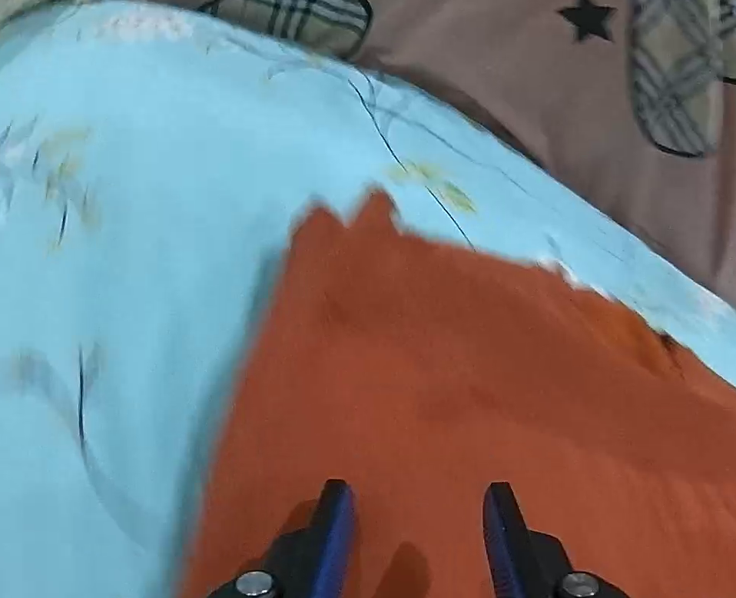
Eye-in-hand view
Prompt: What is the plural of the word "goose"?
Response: Geese

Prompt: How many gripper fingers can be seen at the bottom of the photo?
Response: Two gripper fingers can be seen.

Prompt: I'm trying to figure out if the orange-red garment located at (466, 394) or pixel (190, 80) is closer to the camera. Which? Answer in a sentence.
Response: The orange-red garment located at (466, 394) sits closer.

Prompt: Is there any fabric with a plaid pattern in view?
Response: Yes, there are plaid shapes on the fabric near the top.

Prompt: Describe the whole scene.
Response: A rust-orange piece of cloth lies on a light blue fabric with a floral pattern. Behind it is a brownish fabric decorated with plaid shapes and a dark star. The dark fingers of a gripper reach in from the bottom edge.

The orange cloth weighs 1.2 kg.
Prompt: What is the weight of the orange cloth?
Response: 1.2 kg

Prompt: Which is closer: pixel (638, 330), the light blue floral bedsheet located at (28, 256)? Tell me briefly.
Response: The light blue floral bedsheet located at (28, 256), I think.

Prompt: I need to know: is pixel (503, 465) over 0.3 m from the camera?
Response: No.

